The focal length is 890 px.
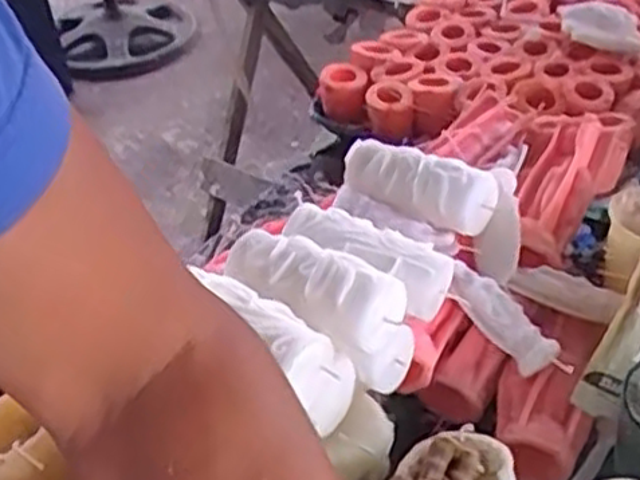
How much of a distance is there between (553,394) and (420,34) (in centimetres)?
47.9

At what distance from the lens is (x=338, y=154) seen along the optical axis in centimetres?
85.5

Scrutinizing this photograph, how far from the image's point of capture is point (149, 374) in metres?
0.302

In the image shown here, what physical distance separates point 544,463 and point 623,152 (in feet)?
1.014

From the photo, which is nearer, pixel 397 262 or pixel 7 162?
pixel 7 162

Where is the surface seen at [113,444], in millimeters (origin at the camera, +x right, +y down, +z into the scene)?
(-71, 71, 310)

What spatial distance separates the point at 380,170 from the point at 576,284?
0.164 meters

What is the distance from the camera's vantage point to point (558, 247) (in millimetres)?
659

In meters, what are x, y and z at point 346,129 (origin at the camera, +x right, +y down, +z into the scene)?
(0.026, -0.107, 0.857)

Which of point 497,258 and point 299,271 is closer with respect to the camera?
point 299,271

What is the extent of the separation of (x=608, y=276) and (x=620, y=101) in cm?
24.6

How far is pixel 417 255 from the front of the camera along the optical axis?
56.1 cm

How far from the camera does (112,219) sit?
0.990 ft

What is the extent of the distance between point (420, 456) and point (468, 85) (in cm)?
43.5

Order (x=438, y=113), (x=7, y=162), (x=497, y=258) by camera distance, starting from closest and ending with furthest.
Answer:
1. (x=7, y=162)
2. (x=497, y=258)
3. (x=438, y=113)

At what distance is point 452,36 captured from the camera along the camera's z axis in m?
0.922

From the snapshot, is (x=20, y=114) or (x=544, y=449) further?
(x=544, y=449)

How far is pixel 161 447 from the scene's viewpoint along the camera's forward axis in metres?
0.295

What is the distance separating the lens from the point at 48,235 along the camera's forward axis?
0.921 ft

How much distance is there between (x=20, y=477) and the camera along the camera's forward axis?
1.662ft

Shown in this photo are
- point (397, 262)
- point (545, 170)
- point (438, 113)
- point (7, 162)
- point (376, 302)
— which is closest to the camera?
point (7, 162)

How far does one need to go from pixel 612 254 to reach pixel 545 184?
0.331ft

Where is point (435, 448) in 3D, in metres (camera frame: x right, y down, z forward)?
(0.064, 0.115, 0.488)
